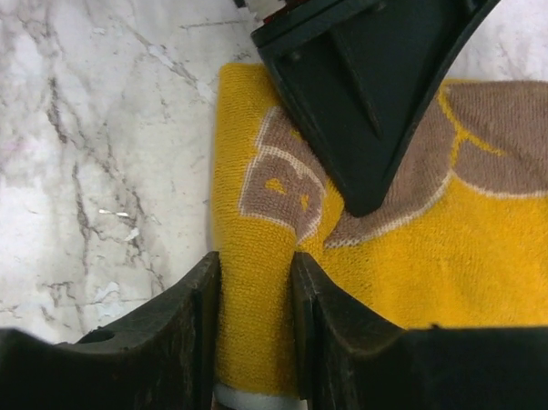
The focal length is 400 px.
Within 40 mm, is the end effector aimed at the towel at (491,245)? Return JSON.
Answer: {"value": false}
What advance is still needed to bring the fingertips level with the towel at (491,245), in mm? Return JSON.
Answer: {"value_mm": 15}
